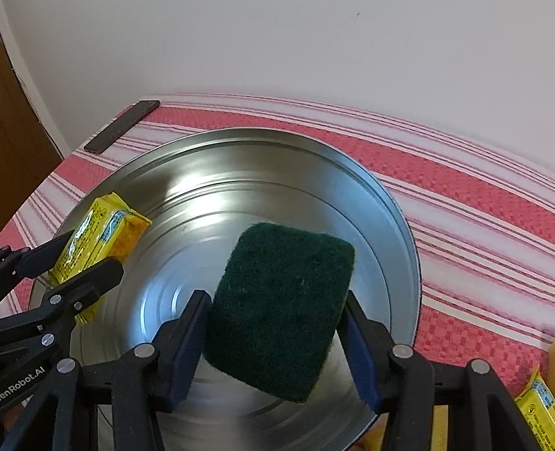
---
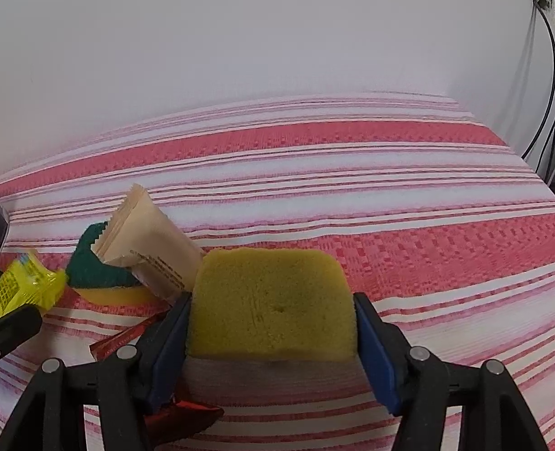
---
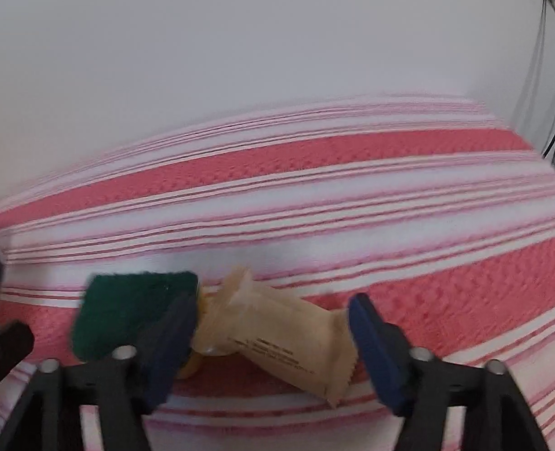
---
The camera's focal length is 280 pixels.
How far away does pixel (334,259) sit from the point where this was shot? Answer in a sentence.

Seen from the camera, pixel (334,259) lies at a depth of 171 millimeters.

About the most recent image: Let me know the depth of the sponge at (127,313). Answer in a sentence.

The photo places the sponge at (127,313) at a depth of 128 millimeters.

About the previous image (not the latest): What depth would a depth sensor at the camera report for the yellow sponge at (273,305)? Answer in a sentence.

Measured from the camera, the yellow sponge at (273,305) is 109 millimeters away.

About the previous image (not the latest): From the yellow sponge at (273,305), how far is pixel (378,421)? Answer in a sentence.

Taking depth into account, the yellow sponge at (273,305) and pixel (378,421) are 79 millimeters apart.

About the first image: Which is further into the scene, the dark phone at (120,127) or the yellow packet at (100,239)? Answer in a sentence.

Given the dark phone at (120,127) and the yellow packet at (100,239), the farther one from the lens is the dark phone.

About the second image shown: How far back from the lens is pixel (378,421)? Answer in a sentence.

Pixel (378,421) appears at a camera distance of 102 millimeters.

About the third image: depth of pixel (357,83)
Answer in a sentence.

In camera coordinates, pixel (357,83) has a depth of 332 millimeters.

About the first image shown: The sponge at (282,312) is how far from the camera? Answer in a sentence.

The sponge at (282,312) is at a depth of 98 millimeters.

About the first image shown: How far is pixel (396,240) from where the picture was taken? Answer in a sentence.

From the lens, pixel (396,240) is about 152 millimeters away.

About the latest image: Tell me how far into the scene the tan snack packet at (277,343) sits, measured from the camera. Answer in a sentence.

The z-distance from the camera to the tan snack packet at (277,343) is 115 millimeters.

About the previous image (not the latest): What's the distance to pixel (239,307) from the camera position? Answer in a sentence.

The photo places pixel (239,307) at a depth of 108 millimeters.

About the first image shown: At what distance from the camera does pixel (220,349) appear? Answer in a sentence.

The camera sees pixel (220,349) at a depth of 98 millimeters.

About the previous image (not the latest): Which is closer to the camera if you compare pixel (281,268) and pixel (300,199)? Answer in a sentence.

For pixel (281,268) versus pixel (300,199), closer to the camera is pixel (281,268).

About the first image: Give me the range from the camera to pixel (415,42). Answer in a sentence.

The estimated depth of pixel (415,42) from the camera is 243 millimeters.

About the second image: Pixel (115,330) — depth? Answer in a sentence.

The camera is separated from pixel (115,330) by 143 millimeters.

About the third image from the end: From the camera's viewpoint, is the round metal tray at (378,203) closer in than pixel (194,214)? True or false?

True.

